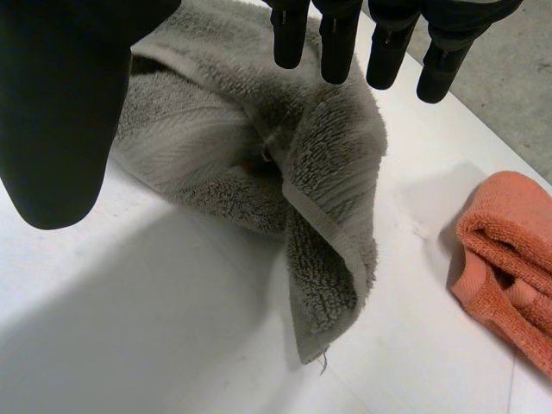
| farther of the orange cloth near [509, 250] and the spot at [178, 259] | the orange cloth near [509, 250] |
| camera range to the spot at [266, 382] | 167 millimeters |
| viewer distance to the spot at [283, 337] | 183 millimeters |
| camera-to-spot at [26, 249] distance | 150 millimeters |
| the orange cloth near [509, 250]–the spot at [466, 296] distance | 47 millimeters |
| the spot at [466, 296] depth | 256 millimeters |
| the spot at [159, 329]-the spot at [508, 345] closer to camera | the spot at [159, 329] |
